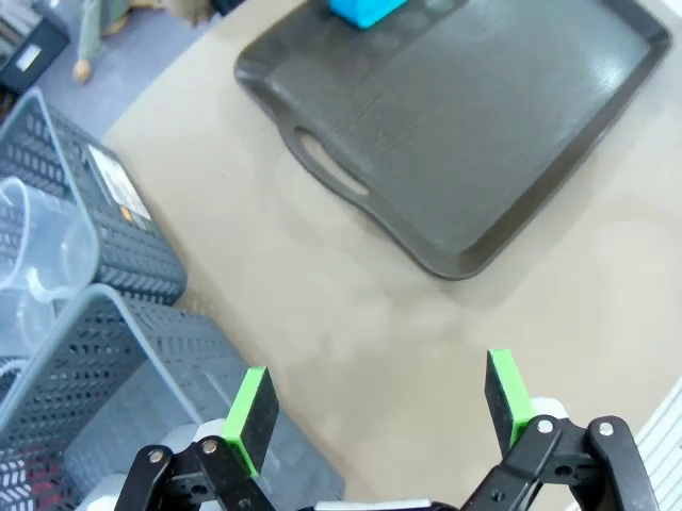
Which is nearer to us in this shot, the surface at [306, 434] or the surface at [155, 340]?
The surface at [155, 340]
Checking: how far is the surface at [566, 400] from my camera right now? A rough figure will do.
About 262 mm
The surface at [590, 53] or the surface at [650, 75]: which one is farther away from the camera?
The surface at [590, 53]
Is the surface at [410, 194] less than 200 mm from the camera?
No
Tell me the distance from the camera to the surface at [570, 267]. A rough figure will do.
About 275 mm
Between the surface at [410, 194] and the surface at [590, 53], what's the distance? A rough figure will do.
About 244 mm
